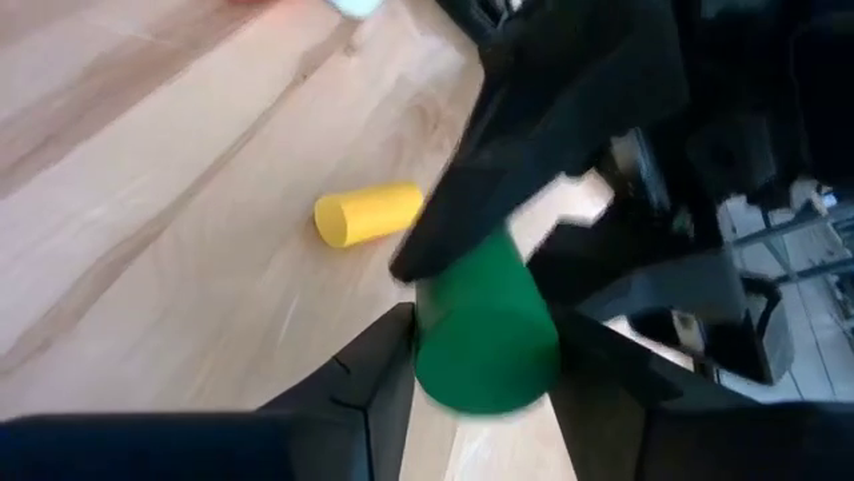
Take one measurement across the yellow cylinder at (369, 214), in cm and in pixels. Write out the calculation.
Physical size ≈ 2.7 cm
Edge pixels: (365, 189), (374, 236)
Size in pixels = √((374 - 365)² + (236 - 189)²) = 48 px
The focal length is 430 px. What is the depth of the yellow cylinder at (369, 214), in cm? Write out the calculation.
Depth = focal length · physical size / size in pixels = 430 · 2.7 / 48 = 24.2 cm
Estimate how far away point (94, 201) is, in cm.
18.0
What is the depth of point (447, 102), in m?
0.381
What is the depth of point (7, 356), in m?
0.148
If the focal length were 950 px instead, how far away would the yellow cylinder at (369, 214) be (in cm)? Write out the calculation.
Depth = focal length · physical size / size in pixels = 950 · 2.7 / 48 = 53.4 cm
